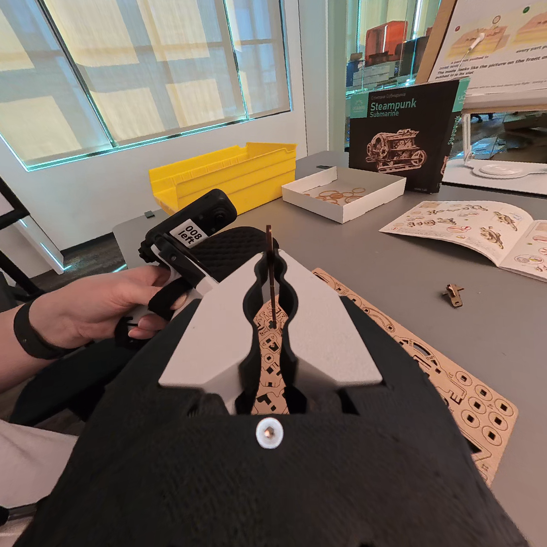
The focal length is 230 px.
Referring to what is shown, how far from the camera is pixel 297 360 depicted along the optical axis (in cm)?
7.0

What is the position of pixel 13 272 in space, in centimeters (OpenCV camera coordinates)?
(-66.1, -0.3, 58.4)

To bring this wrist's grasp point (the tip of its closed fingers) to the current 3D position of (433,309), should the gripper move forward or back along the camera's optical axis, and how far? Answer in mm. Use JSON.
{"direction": "forward", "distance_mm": 79}

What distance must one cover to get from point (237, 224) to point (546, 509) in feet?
1.54

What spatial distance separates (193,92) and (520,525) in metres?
3.25

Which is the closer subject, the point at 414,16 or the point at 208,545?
the point at 208,545

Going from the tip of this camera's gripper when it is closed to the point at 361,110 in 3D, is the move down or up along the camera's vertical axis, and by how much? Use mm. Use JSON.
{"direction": "up", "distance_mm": 314}

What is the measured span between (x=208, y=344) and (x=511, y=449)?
0.20 metres

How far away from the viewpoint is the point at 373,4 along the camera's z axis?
323.7cm

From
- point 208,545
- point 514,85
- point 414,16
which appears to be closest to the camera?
point 208,545

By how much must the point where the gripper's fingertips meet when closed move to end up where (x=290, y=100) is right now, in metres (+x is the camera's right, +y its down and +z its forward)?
(0.230, -2.307, 2.934)

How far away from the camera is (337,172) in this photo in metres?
0.57

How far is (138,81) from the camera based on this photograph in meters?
2.15

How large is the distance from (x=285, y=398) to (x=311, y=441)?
0.15m

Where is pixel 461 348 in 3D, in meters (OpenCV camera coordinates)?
(0.160, 0.064, 0.196)

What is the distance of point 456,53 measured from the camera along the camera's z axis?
1.296 ft

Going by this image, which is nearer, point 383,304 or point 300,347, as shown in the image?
point 300,347

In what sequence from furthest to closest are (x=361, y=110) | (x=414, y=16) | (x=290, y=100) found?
(x=414, y=16) > (x=290, y=100) > (x=361, y=110)

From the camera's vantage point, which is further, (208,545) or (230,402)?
(230,402)

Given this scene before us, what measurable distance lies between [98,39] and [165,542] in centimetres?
308.1

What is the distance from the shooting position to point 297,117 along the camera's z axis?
321.3 cm

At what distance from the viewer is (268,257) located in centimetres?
13.6

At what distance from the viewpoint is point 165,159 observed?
2468 mm

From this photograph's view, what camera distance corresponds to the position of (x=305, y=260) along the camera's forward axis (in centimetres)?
33.1

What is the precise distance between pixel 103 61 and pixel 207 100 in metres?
0.94

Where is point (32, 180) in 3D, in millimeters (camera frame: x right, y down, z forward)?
(-2050, -790, 1949)

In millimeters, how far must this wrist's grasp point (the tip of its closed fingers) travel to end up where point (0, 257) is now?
780
